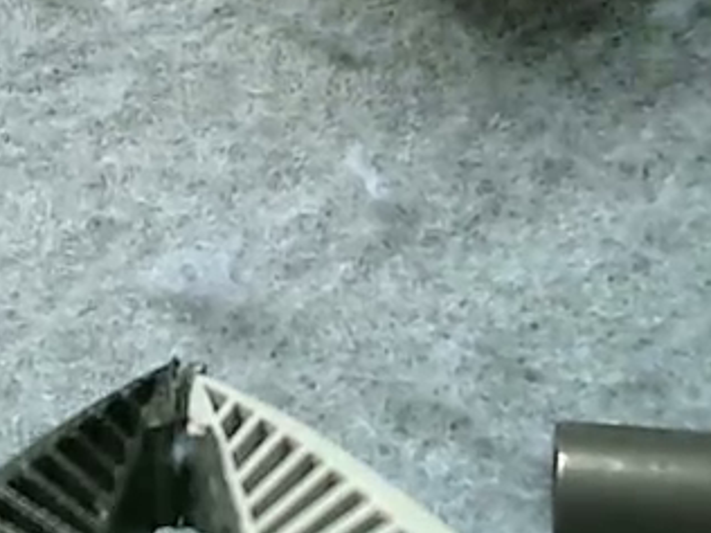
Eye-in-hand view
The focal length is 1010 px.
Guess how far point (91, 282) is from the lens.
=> The depth is 169 mm.
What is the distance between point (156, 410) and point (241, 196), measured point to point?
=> Approximately 57 mm.
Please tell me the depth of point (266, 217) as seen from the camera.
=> 167 mm from the camera.
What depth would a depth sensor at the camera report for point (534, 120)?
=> Estimated at 163 mm.
